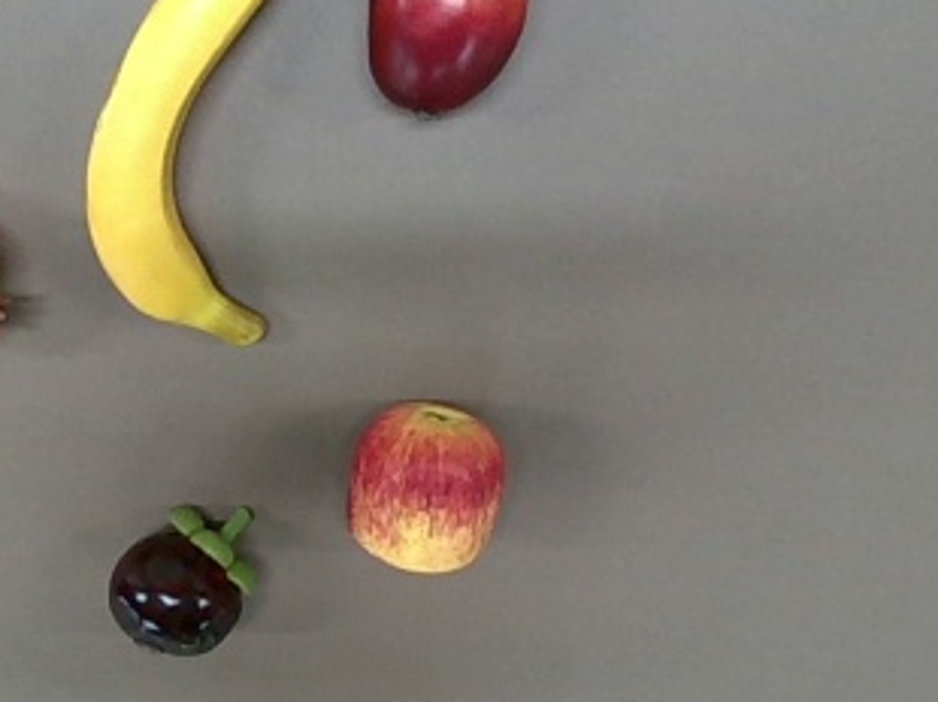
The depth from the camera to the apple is 496 mm.
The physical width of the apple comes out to 68 mm.
